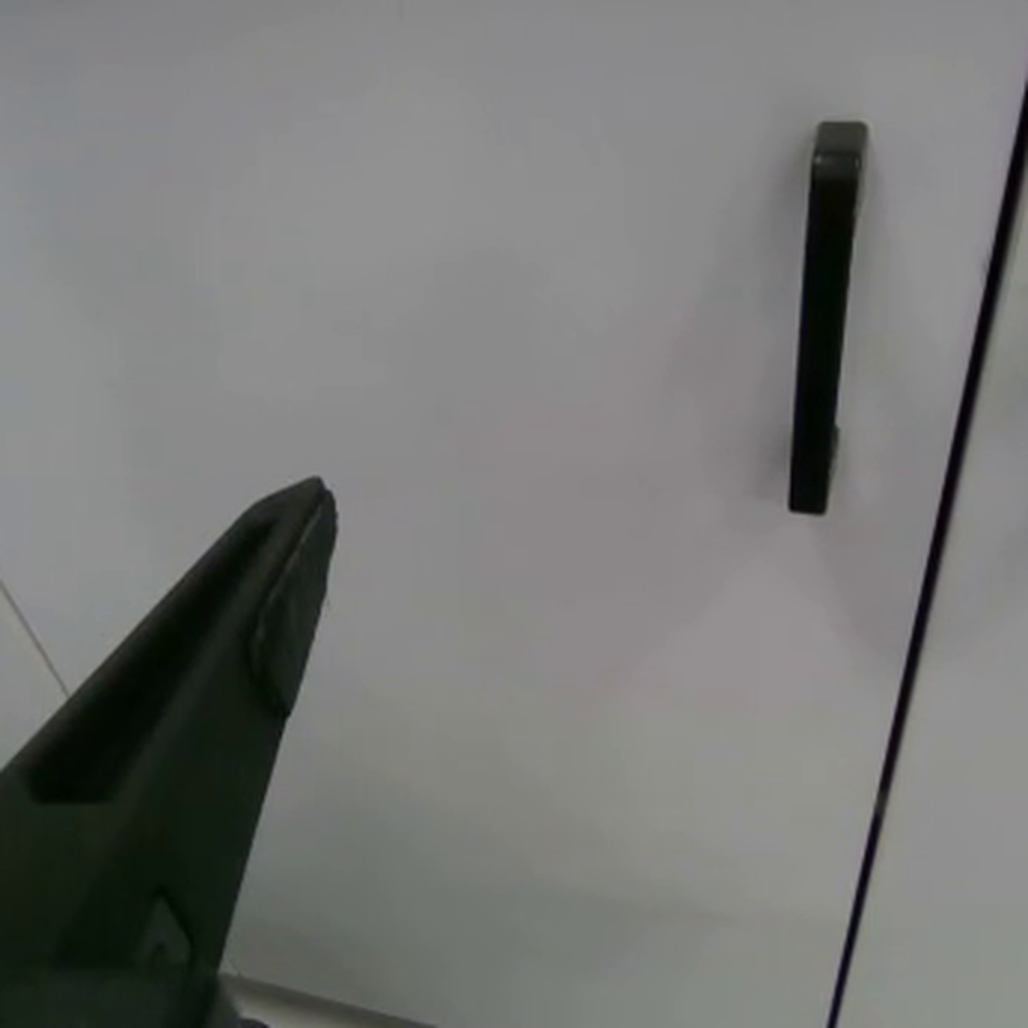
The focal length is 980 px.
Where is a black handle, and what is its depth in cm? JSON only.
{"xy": [842, 135], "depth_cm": 22.1}
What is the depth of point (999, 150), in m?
0.220
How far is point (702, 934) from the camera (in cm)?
44.5
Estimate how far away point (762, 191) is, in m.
0.240
